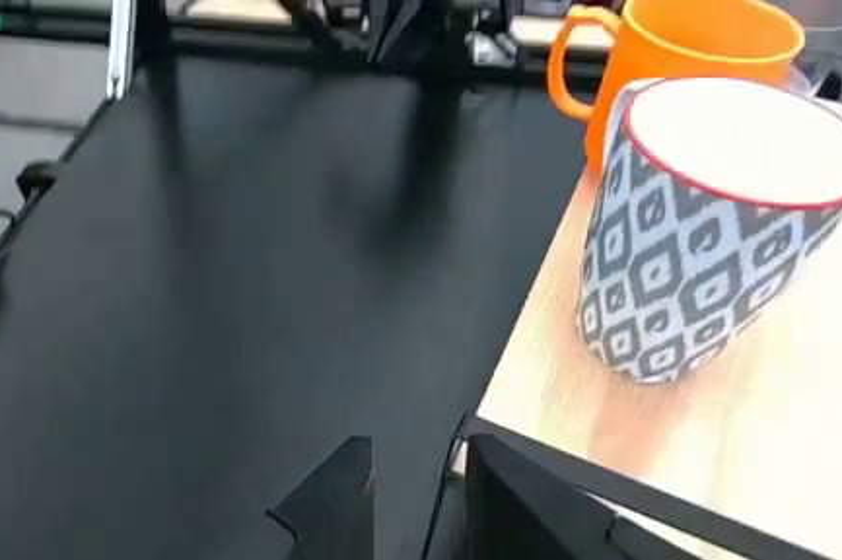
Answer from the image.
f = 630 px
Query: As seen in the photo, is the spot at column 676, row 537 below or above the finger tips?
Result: Below.
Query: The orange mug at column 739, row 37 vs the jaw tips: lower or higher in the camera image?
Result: Higher.
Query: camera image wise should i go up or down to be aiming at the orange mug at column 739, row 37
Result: Up.
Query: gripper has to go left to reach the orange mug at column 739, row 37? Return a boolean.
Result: False
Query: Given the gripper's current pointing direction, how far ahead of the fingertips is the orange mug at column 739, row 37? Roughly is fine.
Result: About 0.28 m.
